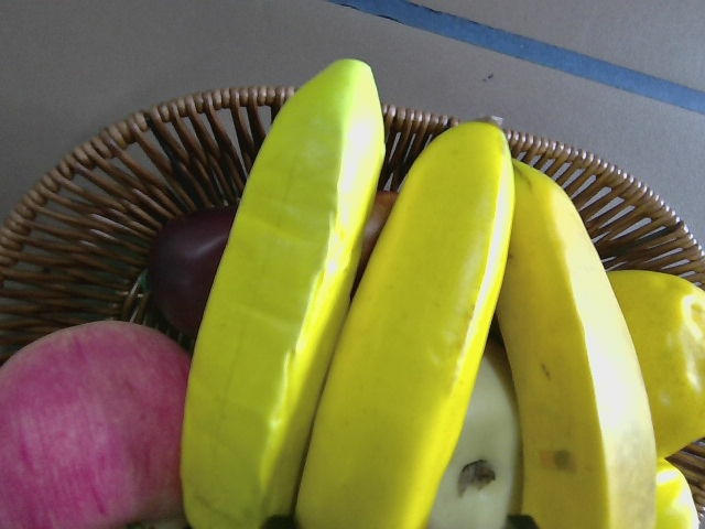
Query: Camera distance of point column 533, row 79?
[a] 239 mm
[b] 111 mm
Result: a
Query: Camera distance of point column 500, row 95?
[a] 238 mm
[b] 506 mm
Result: a
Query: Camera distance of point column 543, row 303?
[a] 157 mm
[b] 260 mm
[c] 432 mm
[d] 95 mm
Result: a
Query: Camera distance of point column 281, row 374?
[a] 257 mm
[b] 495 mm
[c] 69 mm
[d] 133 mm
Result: d
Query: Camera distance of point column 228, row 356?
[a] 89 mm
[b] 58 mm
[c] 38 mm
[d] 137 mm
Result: d
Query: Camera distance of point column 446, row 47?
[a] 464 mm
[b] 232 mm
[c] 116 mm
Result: b
